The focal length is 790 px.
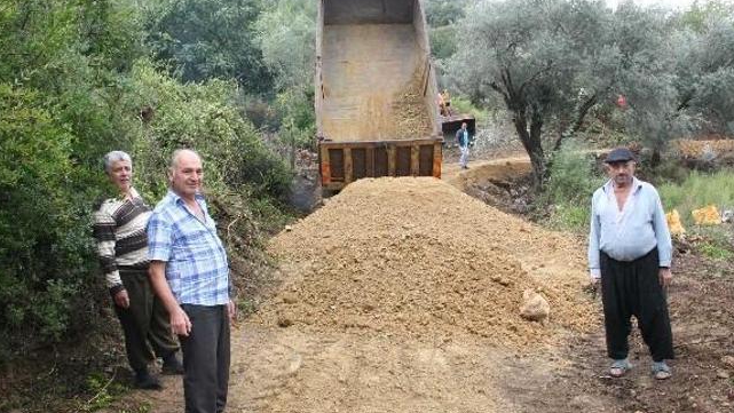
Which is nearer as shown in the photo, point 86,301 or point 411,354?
point 86,301

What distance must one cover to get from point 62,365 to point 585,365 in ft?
11.4

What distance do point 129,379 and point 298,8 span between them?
1524 inches

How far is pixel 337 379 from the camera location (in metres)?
5.15

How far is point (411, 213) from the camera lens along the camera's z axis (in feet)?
31.2

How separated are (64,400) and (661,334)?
11.8ft

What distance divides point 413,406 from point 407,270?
2.03 meters

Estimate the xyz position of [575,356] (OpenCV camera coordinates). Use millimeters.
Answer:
(1528, 1100, 5830)

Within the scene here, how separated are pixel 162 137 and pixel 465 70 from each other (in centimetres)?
997

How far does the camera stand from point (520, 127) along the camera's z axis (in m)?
17.7

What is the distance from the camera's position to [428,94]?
1237 cm

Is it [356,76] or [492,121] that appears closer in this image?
[356,76]

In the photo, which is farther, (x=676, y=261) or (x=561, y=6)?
(x=561, y=6)

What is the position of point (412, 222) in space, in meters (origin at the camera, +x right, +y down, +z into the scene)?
(0.52, 0.18, 8.96)

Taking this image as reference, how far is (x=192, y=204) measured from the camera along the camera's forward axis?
150 inches

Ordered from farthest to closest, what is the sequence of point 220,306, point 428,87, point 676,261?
point 428,87 > point 676,261 > point 220,306

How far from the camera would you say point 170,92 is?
1057 centimetres

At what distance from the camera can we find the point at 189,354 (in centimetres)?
378

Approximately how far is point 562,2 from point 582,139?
170 inches

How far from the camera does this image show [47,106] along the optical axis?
4.14 metres

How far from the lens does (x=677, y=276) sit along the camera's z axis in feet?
25.1

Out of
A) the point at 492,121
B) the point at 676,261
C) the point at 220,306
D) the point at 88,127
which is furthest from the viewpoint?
the point at 492,121

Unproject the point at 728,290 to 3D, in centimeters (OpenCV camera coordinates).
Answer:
(323, 75, 709)
